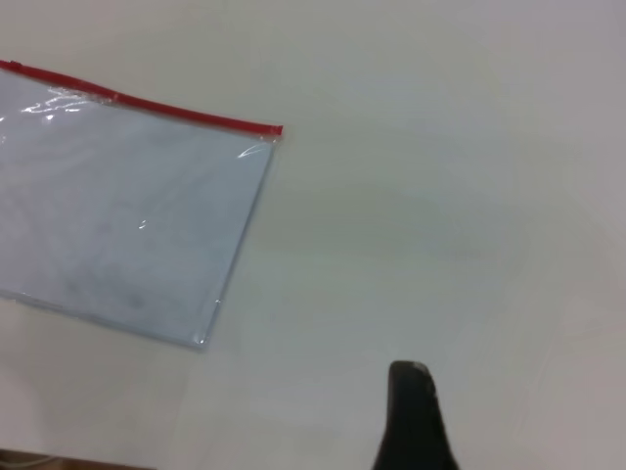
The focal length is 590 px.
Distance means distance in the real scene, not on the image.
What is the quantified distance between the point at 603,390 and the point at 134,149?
48.0 cm

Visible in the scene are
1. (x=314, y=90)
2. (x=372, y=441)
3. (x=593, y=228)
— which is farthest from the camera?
(x=314, y=90)

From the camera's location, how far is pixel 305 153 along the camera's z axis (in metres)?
0.59

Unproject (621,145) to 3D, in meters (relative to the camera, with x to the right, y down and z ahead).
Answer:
(0.305, -0.092, 0.583)

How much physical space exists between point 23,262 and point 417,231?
1.199 feet

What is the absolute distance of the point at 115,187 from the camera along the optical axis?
23.05 inches

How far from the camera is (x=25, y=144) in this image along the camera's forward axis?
2.005 feet

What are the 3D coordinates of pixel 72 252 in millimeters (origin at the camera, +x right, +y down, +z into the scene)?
(-219, 11, 558)

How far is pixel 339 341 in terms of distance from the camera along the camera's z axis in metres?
0.51

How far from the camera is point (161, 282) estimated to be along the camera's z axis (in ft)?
1.78

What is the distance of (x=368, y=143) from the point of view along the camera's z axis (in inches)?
23.47

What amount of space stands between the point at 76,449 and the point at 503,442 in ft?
1.12

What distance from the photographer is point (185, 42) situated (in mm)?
661

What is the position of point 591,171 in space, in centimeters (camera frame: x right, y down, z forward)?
(27.0, -6.5, 57.2)

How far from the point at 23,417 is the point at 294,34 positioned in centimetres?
46.3

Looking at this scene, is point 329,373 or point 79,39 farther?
point 79,39

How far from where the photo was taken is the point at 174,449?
48.1 centimetres

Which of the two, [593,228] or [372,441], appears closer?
[372,441]

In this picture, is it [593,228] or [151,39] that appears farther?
[151,39]

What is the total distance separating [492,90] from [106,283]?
1.400 ft

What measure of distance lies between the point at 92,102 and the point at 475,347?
454 mm

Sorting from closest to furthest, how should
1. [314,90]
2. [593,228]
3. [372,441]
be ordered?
1. [372,441]
2. [593,228]
3. [314,90]

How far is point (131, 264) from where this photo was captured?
550 millimetres
